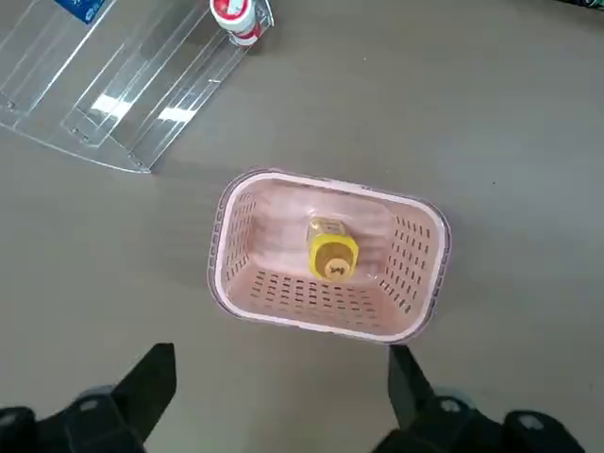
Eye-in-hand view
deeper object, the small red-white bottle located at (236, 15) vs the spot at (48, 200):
the spot at (48, 200)
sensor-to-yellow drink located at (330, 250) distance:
44.8 cm
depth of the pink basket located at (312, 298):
53.4 cm
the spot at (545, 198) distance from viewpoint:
63.5 cm
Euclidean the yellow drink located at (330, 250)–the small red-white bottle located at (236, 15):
32.4 cm
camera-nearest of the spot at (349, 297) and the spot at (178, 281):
the spot at (349, 297)
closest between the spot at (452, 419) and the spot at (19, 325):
the spot at (452, 419)
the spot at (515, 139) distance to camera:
61.7 cm
